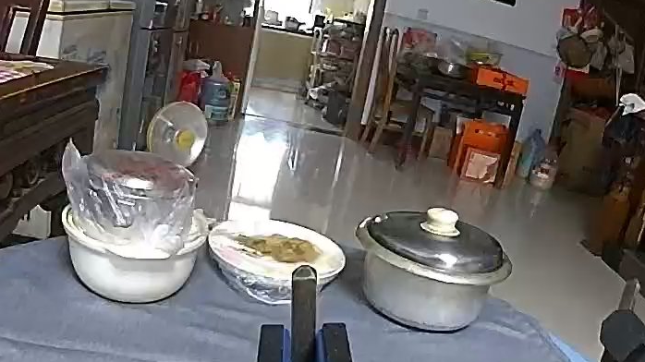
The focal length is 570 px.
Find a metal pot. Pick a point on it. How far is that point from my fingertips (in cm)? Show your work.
Where the fingertips would meet: at (292, 342), depth ≈ 13.1 cm
Metal pot: at (430, 275), depth ≈ 68.2 cm
Ahead = object depth − fingertip depth = 68.2 − 13.1 = 55.1 cm
Right of the fingertips ≈ 16.9 cm
Down from the fingertips ≈ 6.5 cm
Total distance = √(ahead² + right² + down²) = √(55.1² + 16.9² + 6.5²) = 58.0 cm
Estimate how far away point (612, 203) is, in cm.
310.0
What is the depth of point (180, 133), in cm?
279.6
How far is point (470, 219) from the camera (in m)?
3.297
